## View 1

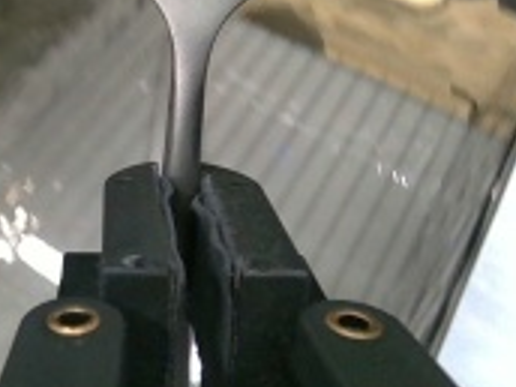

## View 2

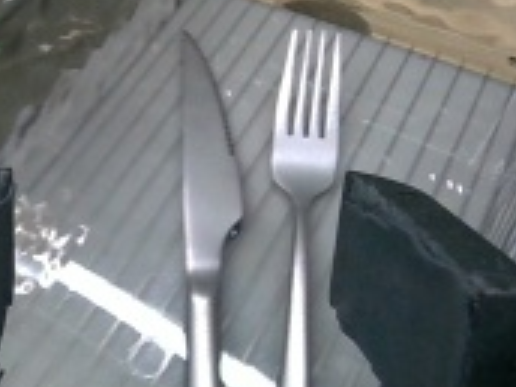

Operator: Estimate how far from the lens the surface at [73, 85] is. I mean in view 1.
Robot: About 10.2 in.
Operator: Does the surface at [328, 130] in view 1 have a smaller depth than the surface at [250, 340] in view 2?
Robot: No.
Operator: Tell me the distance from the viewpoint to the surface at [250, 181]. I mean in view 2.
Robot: About 9.6 in.
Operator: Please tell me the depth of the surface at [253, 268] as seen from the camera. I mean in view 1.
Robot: About 3.0 in.
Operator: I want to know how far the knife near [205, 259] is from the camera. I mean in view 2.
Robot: About 8.7 in.
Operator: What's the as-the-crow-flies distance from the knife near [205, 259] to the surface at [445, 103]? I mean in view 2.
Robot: About 4.5 in.
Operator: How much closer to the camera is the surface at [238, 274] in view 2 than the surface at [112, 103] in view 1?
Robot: 1.4 in.
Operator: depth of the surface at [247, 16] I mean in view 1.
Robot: About 11.7 in.
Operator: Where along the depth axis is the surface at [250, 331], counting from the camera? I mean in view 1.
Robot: About 3.0 in.
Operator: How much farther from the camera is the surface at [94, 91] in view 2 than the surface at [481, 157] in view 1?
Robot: 1.5 in.
